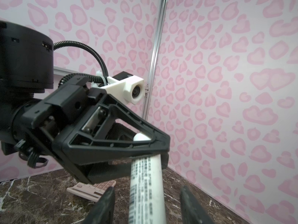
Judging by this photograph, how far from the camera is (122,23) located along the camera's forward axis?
687mm

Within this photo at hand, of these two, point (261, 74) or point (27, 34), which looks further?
point (261, 74)

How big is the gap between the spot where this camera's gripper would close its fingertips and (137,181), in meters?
0.007

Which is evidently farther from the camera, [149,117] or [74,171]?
[149,117]

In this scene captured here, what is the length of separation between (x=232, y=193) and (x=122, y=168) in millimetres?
620

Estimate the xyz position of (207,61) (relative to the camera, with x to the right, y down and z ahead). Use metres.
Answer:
(0.295, -0.240, 0.638)

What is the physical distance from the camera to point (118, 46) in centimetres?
70.0

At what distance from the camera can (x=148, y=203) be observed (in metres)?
0.081

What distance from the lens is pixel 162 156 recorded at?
0.122 m

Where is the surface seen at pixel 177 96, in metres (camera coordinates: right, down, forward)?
(0.166, -0.089, 0.751)

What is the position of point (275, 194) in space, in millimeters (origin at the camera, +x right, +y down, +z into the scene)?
(445, 268, 445)

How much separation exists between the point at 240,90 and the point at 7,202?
88.7 cm

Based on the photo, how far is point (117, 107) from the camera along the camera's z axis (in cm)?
12.5

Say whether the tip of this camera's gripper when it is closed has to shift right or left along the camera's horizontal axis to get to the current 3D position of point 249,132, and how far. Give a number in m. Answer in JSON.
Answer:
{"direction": "right", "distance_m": 0.404}

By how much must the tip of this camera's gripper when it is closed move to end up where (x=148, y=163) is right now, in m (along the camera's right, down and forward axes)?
(0.002, -0.012, 0.007)

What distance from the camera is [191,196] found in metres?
0.080

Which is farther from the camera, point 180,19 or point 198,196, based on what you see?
point 180,19

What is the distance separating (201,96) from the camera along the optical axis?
0.649 m

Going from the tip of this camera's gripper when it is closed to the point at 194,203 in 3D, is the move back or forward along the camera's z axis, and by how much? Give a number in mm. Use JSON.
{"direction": "back", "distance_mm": 20}

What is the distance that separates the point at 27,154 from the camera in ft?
0.393

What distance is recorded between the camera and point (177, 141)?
0.728m

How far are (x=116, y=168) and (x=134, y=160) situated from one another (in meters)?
0.029

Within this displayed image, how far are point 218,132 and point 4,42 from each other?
2.201 ft

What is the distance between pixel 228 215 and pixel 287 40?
62.9 centimetres

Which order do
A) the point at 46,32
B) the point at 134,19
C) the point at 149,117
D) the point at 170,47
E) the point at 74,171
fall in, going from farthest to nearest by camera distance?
the point at 149,117 > the point at 170,47 > the point at 134,19 > the point at 46,32 > the point at 74,171

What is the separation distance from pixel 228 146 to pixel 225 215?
24.4 centimetres

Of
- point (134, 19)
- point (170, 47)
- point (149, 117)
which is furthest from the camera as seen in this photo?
point (149, 117)
